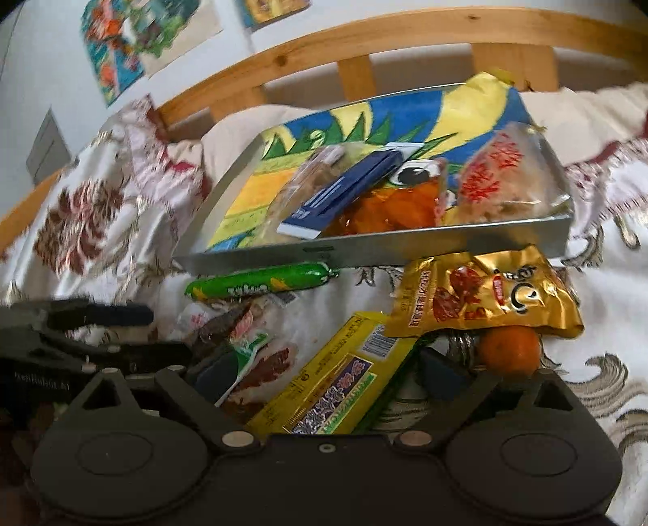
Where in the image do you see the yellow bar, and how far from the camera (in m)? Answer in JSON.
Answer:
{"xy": [335, 388], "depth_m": 0.140}

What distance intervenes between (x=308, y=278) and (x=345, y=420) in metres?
0.110

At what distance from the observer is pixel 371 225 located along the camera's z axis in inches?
8.11

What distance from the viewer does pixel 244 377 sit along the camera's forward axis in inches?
7.09

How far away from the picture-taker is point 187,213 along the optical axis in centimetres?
35.4

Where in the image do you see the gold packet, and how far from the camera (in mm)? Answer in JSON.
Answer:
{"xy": [481, 297], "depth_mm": 138}

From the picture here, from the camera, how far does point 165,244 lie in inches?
12.76

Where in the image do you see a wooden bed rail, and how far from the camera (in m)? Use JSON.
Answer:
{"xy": [364, 36], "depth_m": 0.302}

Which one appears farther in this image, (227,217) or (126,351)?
(227,217)

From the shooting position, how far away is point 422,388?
13.6cm

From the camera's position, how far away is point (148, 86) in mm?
520

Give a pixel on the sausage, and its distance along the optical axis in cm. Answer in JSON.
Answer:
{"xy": [259, 281], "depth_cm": 22.4}

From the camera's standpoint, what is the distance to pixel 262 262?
23.4 cm

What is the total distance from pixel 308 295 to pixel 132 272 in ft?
0.710

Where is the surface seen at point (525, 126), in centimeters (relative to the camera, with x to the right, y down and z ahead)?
(14.2, -10.9, 16.2)

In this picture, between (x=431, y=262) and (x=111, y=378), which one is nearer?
(x=111, y=378)

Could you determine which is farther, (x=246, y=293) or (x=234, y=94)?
(x=234, y=94)

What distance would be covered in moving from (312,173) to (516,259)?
0.184 meters

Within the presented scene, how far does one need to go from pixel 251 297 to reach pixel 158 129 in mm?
476

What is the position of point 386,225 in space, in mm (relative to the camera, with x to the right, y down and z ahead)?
(40, -37, 201)

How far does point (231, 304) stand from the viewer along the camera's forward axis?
0.753 feet

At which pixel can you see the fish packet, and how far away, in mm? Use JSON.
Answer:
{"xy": [235, 328], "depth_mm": 208}

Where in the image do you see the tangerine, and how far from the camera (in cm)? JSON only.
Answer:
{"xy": [510, 350], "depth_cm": 11.6}
